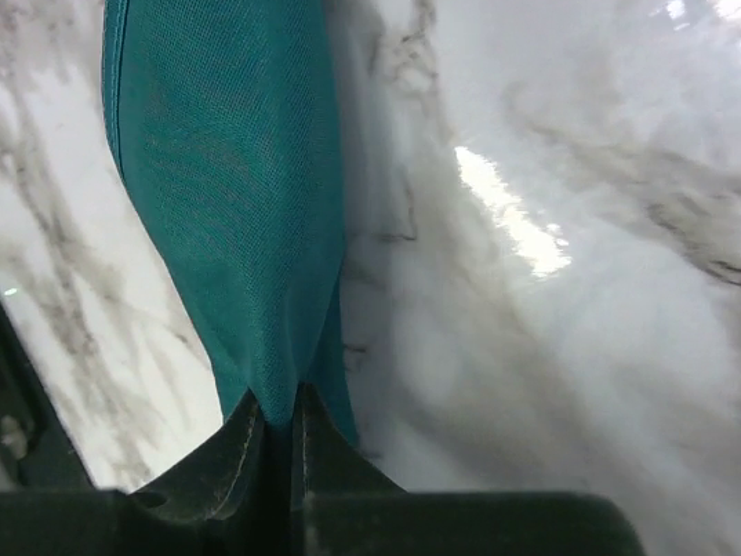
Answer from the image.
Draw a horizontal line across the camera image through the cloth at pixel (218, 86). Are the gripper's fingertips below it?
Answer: Yep.
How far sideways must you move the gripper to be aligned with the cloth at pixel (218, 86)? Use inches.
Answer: For the cloth at pixel (218, 86): 0.6 in left.
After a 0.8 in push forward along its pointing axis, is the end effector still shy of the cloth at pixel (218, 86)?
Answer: yep
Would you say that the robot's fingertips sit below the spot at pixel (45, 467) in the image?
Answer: Nope.
